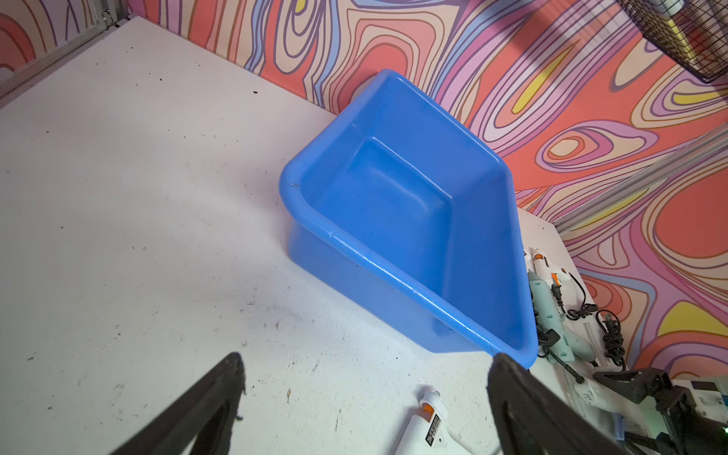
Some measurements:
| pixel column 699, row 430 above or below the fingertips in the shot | below |
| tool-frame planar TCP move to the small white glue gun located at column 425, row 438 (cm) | right by 6.4, then down by 22.3 |
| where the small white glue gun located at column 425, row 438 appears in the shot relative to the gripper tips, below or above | below |
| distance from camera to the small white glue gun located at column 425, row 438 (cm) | 26.8 |
